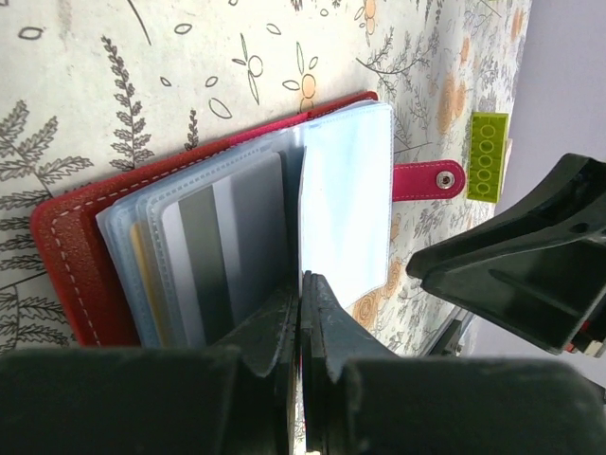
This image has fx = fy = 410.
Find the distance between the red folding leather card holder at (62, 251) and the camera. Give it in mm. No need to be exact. 86 millimeters
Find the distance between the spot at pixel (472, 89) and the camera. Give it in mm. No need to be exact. 376 millimeters
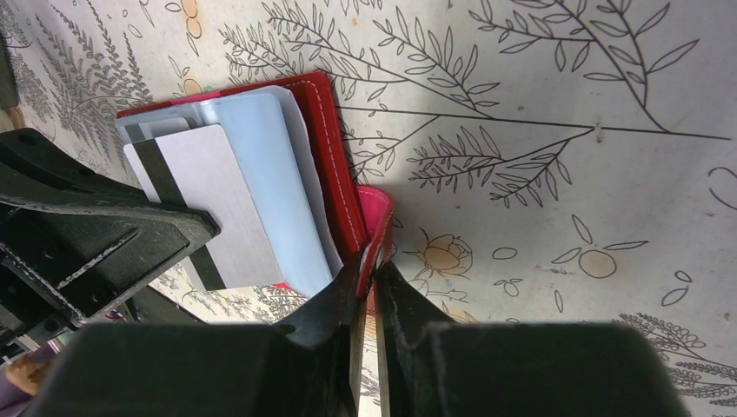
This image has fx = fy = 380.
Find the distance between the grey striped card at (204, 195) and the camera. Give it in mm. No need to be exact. 179 millimeters
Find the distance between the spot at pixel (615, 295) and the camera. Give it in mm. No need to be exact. 105 millimeters
